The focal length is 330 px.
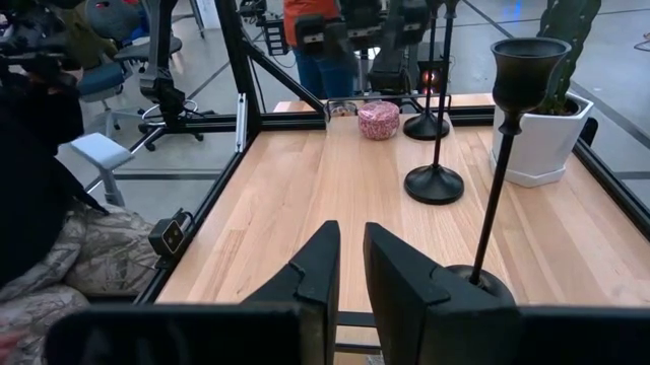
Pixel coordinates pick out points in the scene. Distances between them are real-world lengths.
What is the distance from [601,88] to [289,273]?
3.55 meters

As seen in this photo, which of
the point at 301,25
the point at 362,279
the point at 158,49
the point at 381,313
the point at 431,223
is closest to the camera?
the point at 381,313

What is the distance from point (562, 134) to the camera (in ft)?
1.72

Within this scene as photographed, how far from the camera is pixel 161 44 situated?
2.633ft

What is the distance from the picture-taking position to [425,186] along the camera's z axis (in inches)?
14.98

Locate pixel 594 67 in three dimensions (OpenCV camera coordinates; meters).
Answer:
(2.499, -1.048, 3.006)

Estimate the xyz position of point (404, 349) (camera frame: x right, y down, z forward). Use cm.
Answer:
(1.7, 3.6, 7.0)

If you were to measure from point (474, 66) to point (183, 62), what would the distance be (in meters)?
3.36

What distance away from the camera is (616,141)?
2.09 meters

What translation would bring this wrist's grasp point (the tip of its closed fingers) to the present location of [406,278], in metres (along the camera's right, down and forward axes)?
(0.007, 0.002, -0.041)

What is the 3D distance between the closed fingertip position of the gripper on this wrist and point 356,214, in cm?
26.3

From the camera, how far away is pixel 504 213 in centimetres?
54.8

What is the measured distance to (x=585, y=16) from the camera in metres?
0.45

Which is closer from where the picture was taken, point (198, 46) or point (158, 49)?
point (158, 49)

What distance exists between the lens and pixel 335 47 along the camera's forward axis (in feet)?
1.57

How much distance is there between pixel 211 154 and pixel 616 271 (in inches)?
95.35

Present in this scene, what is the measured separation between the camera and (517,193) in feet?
1.91

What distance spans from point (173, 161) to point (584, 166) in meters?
2.47

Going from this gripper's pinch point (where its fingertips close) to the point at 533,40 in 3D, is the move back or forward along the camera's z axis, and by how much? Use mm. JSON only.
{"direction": "forward", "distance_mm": 46}

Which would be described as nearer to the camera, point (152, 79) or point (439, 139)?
point (439, 139)

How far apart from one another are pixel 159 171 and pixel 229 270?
7.032ft

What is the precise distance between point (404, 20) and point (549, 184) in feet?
1.32

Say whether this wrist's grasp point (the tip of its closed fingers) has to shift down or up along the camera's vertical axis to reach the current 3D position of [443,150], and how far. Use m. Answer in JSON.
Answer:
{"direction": "up", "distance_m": 0.061}

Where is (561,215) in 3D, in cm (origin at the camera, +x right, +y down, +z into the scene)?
(38.6, 5.6, 53.0)

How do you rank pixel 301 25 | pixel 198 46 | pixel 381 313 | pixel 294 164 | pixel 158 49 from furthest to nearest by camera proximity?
pixel 198 46, pixel 158 49, pixel 294 164, pixel 301 25, pixel 381 313

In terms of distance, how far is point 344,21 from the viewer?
449 millimetres
